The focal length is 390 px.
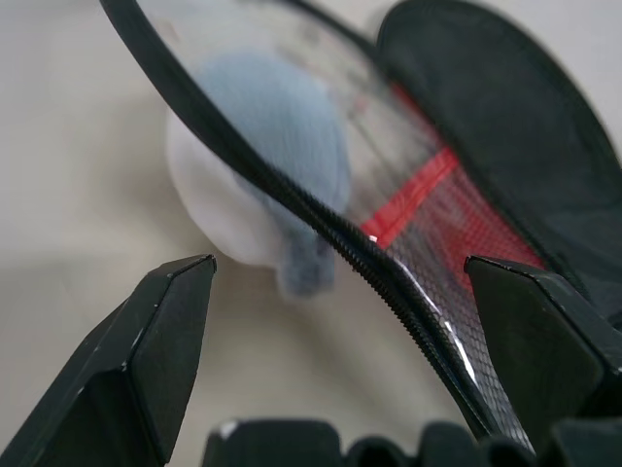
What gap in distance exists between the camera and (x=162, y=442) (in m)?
0.068

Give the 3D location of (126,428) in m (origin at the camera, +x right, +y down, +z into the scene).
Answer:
(-0.029, 0.031, 0.061)

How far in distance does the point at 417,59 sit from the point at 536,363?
0.729ft

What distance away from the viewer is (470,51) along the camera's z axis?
0.274 m

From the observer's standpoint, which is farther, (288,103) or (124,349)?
(288,103)

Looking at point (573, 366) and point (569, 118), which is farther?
point (569, 118)

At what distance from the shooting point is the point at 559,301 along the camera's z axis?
70 mm

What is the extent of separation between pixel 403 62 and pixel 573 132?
138 mm

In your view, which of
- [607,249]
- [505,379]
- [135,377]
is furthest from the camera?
[607,249]

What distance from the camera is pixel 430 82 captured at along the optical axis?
0.241 meters

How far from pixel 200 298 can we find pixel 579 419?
78mm

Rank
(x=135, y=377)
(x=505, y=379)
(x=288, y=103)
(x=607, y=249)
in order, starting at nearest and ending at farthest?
(x=135, y=377) < (x=505, y=379) < (x=288, y=103) < (x=607, y=249)

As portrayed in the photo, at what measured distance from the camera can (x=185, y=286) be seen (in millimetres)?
80

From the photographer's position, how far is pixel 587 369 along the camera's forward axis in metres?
0.061

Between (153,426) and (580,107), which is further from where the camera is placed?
(580,107)

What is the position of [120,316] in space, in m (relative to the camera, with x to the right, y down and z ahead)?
(-0.033, 0.014, 0.067)

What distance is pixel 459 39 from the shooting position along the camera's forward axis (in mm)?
274

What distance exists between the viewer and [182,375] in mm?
78

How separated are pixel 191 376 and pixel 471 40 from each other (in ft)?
0.985

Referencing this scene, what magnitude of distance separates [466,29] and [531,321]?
279mm

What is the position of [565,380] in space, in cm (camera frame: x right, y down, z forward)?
(4.4, 2.5, 6.6)

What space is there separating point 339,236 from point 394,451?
0.188 ft

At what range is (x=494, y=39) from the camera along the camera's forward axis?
0.953 ft
